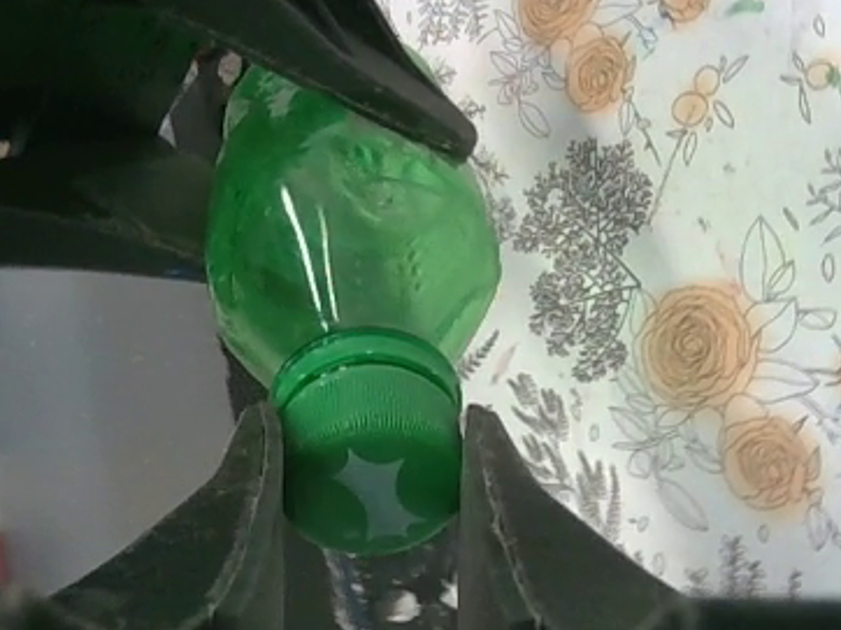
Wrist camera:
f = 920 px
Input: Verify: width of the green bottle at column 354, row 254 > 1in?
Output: Yes
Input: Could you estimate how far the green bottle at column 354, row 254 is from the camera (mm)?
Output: 165mm
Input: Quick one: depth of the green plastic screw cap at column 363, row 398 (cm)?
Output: 13.7cm
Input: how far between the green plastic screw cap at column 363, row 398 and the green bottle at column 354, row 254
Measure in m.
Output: 0.037m
